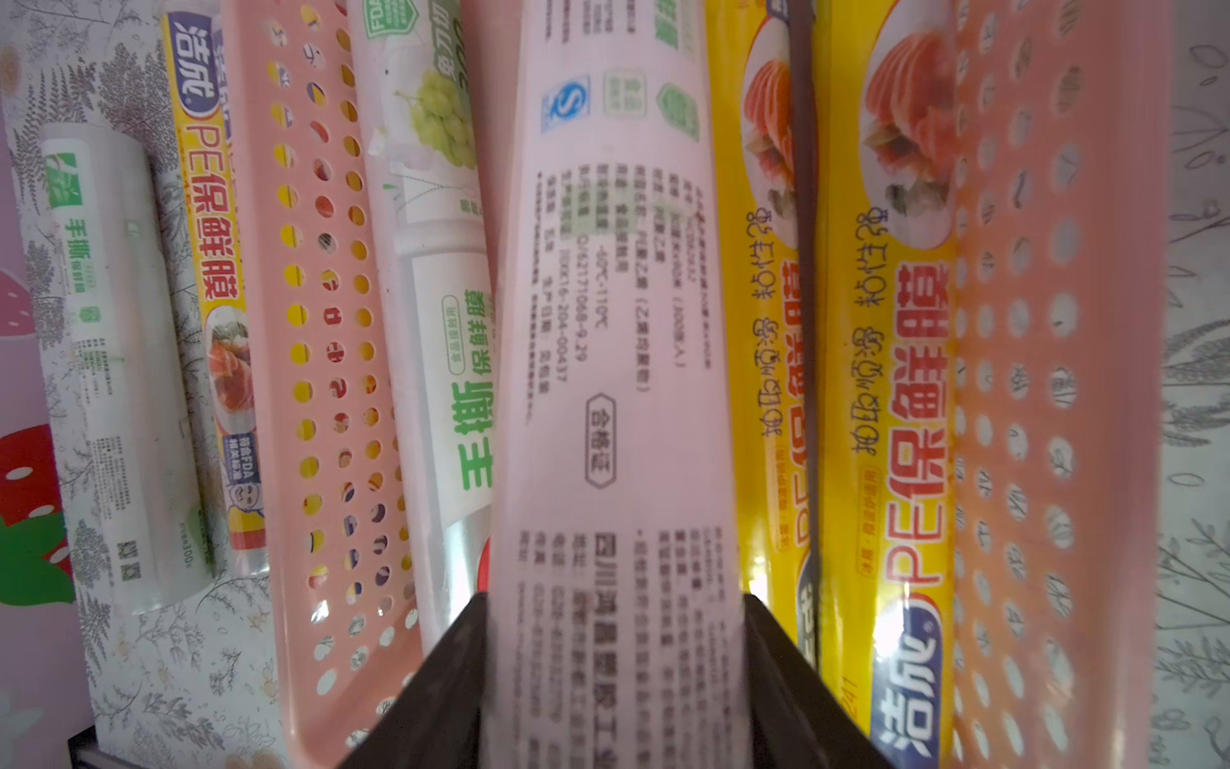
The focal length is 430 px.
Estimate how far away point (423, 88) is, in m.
0.18
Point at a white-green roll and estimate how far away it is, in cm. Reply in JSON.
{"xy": [113, 347], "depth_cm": 28.2}
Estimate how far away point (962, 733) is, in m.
0.14
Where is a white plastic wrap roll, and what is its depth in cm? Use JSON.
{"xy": [613, 334], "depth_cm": 8.4}
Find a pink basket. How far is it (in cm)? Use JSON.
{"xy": [1039, 398], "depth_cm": 10.2}
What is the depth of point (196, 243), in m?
0.25
